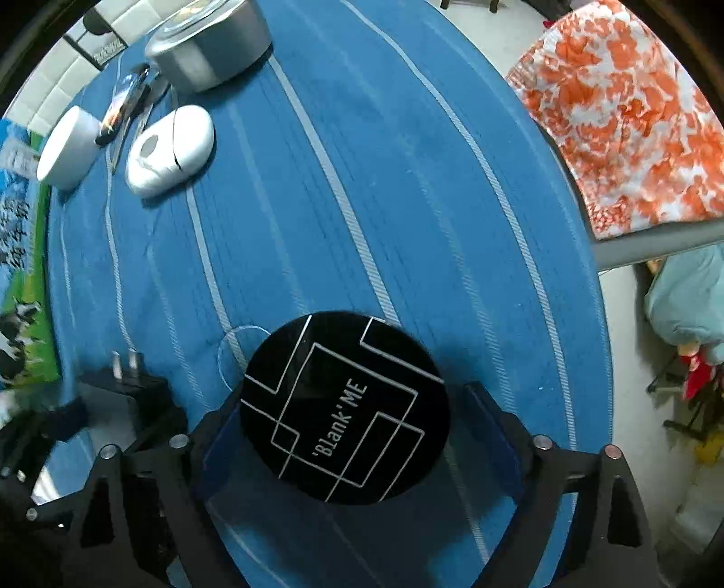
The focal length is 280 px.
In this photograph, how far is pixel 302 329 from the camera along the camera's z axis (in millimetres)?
87

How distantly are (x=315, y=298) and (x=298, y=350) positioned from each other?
28 millimetres

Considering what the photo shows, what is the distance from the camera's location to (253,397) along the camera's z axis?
89 mm

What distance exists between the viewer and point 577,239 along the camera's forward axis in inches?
4.11

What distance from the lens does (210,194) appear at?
0.111m

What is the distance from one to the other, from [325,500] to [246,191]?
133mm

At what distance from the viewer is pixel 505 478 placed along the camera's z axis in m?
0.065

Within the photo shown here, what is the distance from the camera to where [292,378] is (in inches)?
3.43

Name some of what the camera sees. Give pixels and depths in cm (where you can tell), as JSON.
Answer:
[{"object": "orange-patterned cover", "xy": [610, 113]}, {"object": "round black disc", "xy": [343, 407], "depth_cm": 8.5}, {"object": "charger", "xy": [131, 388], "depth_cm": 9.0}]

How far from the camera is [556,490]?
4.6 cm

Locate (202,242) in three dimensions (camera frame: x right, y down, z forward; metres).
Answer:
(-0.073, -0.030, 0.111)

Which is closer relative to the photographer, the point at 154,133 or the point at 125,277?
the point at 154,133

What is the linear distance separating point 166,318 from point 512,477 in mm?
155

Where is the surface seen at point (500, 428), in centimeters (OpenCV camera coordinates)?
(4.5, 3.9, 7.5)

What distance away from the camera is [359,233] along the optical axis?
0.109m

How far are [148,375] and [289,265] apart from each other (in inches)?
3.73
